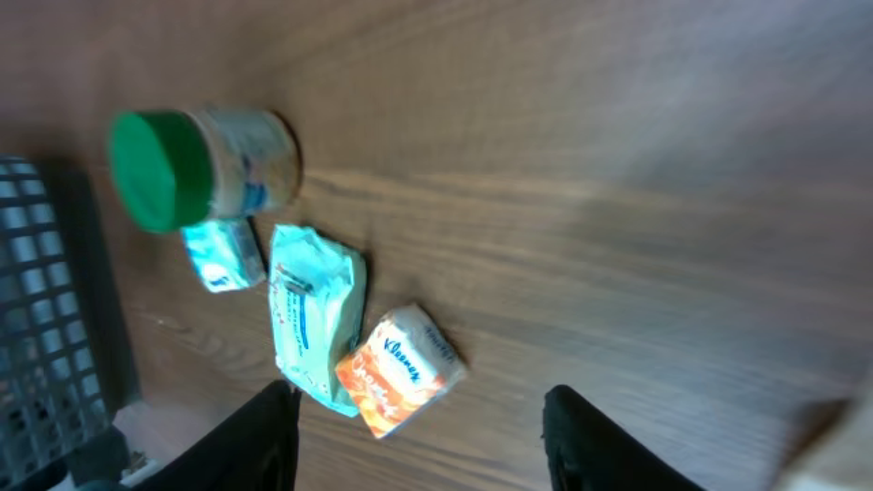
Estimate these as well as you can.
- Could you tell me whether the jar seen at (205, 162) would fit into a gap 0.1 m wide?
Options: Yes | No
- Yes
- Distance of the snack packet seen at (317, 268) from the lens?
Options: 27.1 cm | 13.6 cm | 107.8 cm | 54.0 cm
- 27.1 cm
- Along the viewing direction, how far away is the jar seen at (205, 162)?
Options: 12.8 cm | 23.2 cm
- 23.2 cm
